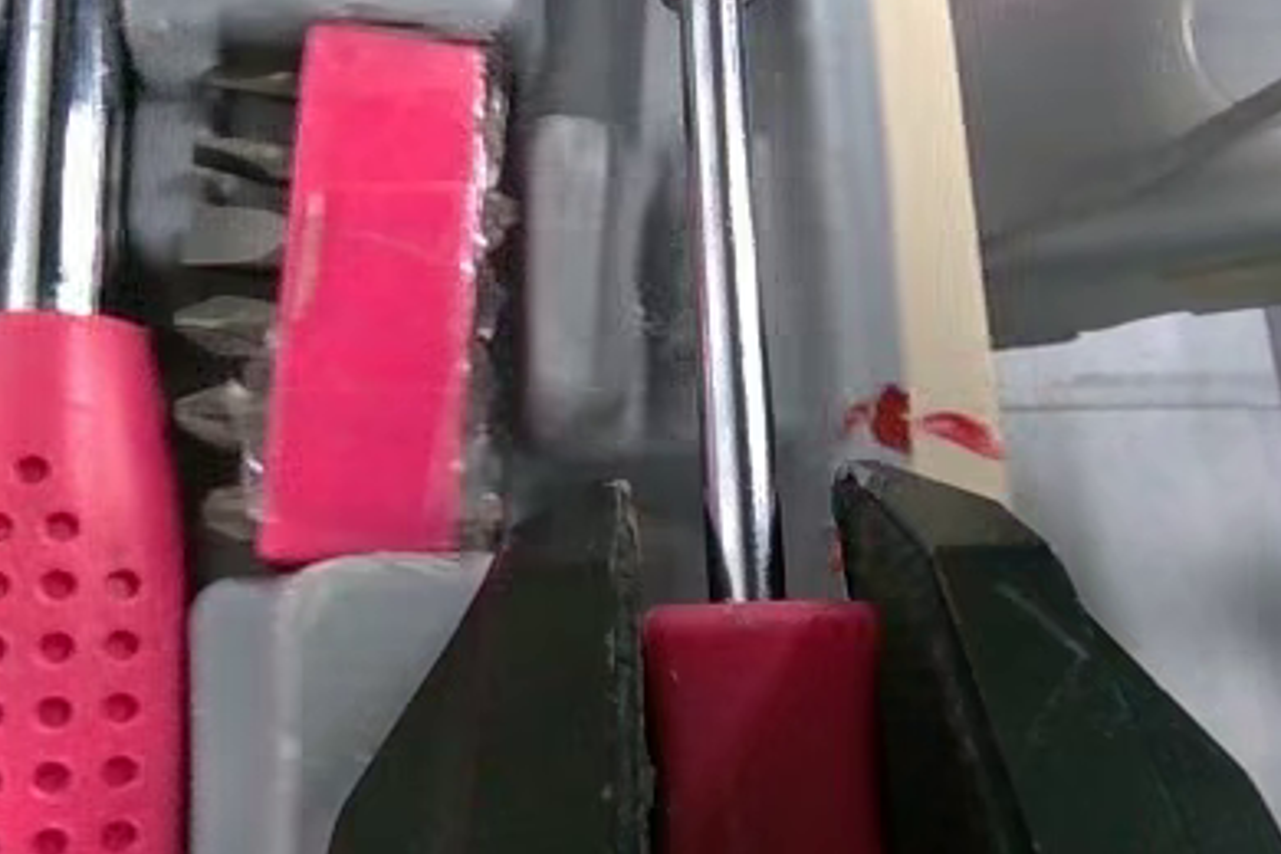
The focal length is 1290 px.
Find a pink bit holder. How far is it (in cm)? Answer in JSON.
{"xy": [379, 290], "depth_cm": 10.7}
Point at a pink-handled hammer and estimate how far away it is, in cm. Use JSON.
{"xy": [60, 589], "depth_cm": 9.8}
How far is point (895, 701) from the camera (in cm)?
8.0
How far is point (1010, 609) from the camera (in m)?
0.075
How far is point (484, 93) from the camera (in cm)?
11.3
